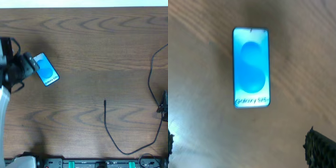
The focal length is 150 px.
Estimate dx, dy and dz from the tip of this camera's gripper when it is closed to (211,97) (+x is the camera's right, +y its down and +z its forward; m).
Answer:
(-0.070, -0.008, 0.193)

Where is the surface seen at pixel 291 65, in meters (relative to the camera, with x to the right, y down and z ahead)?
(0.086, -0.041, 0.339)

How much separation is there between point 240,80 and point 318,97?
0.189m

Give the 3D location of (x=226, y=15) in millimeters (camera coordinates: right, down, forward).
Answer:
(-52, -137, 297)

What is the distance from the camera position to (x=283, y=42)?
1.094ft

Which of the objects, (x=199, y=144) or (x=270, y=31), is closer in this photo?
(x=199, y=144)

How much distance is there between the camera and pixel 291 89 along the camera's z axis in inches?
13.34

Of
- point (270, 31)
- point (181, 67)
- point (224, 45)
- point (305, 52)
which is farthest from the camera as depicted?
point (305, 52)

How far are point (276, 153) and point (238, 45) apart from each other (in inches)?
9.40

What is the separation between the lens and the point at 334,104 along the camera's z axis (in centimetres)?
37.3

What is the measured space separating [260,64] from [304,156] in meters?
0.228

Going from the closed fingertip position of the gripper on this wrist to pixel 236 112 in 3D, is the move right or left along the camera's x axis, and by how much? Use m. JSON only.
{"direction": "left", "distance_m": 0.022}

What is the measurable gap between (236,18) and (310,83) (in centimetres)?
21.4

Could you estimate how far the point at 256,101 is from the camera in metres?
0.305

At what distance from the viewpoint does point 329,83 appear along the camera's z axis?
369 mm

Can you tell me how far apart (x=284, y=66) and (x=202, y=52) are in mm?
173

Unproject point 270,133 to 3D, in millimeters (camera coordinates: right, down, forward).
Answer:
(38, 105, 323)

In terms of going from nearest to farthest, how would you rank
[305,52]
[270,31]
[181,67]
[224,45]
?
1. [181,67]
2. [224,45]
3. [270,31]
4. [305,52]

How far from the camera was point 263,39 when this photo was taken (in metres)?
0.310

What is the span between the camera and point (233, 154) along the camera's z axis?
0.982ft

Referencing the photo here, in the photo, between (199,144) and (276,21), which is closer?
(199,144)

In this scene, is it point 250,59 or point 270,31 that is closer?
point 250,59

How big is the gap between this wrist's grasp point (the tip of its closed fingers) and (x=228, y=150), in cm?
22.8

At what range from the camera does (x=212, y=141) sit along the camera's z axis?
0.287m

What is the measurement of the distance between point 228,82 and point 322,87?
21.8cm

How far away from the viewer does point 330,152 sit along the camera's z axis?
0.242 ft

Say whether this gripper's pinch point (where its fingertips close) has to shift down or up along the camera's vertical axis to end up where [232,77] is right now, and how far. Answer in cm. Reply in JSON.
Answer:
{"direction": "up", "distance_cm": 4.6}
